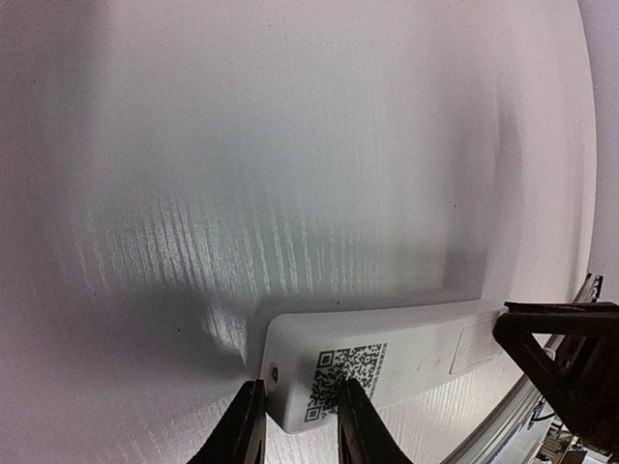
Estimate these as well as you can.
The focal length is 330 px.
In this photo, of the QR label at pixel (x=343, y=380) and point (x=548, y=257), the one closer to the camera is the QR label at pixel (x=343, y=380).
Point (x=122, y=430) is at a depth of 0.08 m.
Of the two, point (x=359, y=188) and point (x=494, y=62), the farther is point (x=494, y=62).
The distance between the lens and point (x=98, y=39) is 0.06 m.
Measured from the camera, point (x=178, y=383) is 0.09 m away.
